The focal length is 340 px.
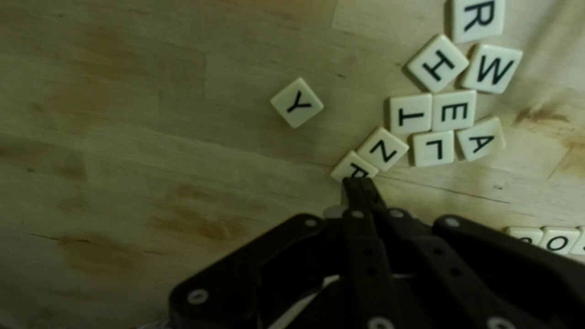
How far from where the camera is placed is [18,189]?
0.205m

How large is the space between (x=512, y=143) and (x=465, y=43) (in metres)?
0.059

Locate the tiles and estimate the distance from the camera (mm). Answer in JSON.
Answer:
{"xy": [454, 111], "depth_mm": 154}

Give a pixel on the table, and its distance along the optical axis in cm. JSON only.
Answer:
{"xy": [183, 151], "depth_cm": 18.1}

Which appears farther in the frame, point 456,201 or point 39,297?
point 39,297

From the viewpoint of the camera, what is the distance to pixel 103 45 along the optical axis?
0.504ft

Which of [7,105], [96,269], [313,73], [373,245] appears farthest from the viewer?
[96,269]

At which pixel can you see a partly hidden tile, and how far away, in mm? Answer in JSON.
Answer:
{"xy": [351, 164], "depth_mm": 174}

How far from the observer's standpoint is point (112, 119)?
17.4 centimetres

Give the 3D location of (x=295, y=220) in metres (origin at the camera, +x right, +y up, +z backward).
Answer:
(0.000, -0.020, -0.121)

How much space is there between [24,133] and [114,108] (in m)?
0.058

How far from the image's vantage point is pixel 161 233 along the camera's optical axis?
217 mm

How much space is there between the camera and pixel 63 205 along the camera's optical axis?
0.689ft

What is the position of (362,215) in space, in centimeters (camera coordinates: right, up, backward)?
(2.6, -1.9, -12.6)

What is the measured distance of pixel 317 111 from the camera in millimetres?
159

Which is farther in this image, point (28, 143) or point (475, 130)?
point (28, 143)

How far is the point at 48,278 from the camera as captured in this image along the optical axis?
0.251 meters

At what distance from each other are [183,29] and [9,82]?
97 millimetres

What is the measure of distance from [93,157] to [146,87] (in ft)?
0.190

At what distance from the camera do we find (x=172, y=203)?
20.2cm
